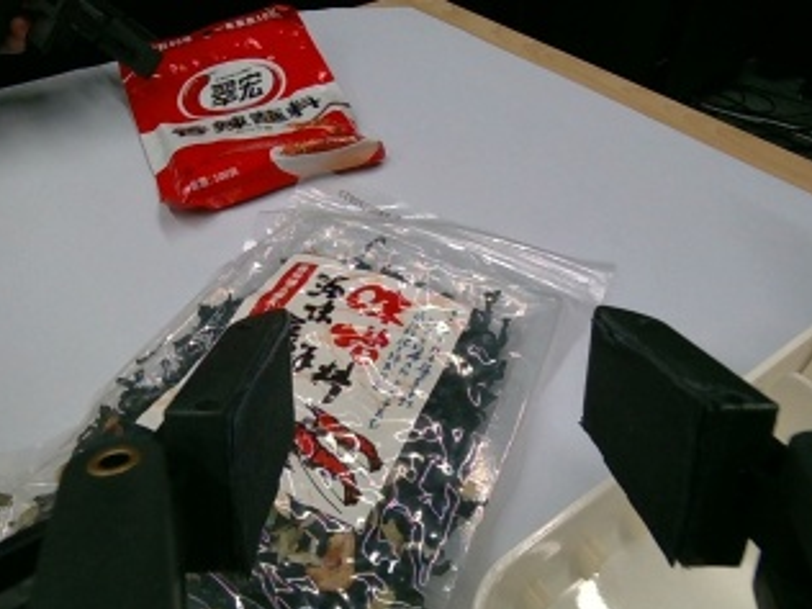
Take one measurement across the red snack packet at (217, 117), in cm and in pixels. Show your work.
Real size ~ 15.2 cm
Edges: (141, 142), (332, 81)
Size in pixels = sqrt((332 - 141)**2 + (142 - 81)**2) = 201 px
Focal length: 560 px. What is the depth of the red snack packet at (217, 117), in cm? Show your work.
Distance = focal length * real size / size in pixels = 560 * 15.2 / 201 = 42.3 cm
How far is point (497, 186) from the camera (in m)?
0.36
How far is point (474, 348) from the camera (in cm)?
25.5
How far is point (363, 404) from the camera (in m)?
0.23
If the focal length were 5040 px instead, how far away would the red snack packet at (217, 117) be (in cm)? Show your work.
Distance = focal length * real size / size in pixels = 5040 * 15.2 / 201 = 381.1 cm
